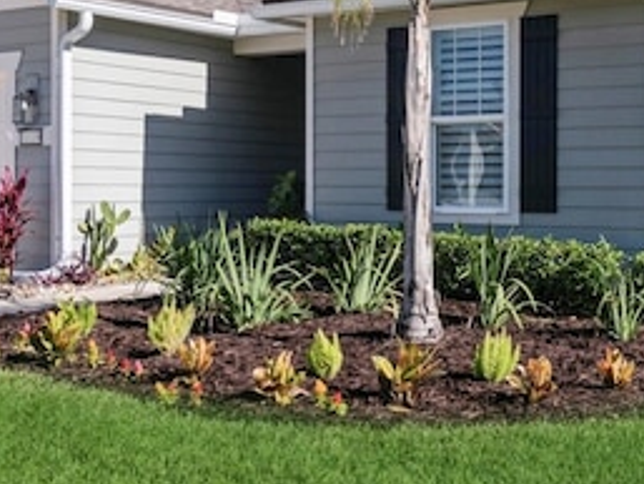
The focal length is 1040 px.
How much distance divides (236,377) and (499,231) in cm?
396

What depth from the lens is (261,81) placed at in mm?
14274

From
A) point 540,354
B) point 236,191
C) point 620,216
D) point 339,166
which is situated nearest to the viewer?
point 540,354

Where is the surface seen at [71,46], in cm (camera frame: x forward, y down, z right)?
(1183, -216, -273)

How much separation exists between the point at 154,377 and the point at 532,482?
307 cm

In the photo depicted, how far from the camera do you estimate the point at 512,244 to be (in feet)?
29.7

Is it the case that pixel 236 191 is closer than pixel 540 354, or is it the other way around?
pixel 540 354

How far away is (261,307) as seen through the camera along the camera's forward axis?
8370mm

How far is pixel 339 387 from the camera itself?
647 centimetres

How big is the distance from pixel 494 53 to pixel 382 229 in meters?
2.06

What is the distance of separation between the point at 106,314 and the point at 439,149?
3575 millimetres

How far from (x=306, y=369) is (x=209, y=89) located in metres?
7.26

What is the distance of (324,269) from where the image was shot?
10290 mm

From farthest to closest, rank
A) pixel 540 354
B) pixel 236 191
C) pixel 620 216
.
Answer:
pixel 236 191 → pixel 620 216 → pixel 540 354

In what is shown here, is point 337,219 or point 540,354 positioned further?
point 337,219

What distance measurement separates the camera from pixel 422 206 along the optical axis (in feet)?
24.9

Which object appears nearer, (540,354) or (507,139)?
(540,354)

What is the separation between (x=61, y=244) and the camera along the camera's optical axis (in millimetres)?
11889

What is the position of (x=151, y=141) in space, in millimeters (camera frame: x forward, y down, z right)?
(12803, -1210, -2014)

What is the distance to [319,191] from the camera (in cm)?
1141

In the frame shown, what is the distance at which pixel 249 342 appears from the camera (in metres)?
7.84

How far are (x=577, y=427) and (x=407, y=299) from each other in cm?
231

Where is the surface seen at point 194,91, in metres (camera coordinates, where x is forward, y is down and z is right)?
(13.29, -1.89, -1.58)
